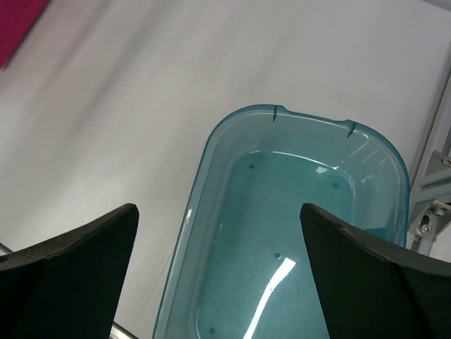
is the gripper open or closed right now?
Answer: Open
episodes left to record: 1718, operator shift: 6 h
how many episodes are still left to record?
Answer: 1718 episodes
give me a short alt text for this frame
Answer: Gripper above an empty translucent container
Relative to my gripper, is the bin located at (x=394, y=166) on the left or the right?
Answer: Right
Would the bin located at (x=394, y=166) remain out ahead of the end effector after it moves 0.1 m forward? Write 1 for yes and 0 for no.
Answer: 1
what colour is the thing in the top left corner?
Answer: It's dark red.
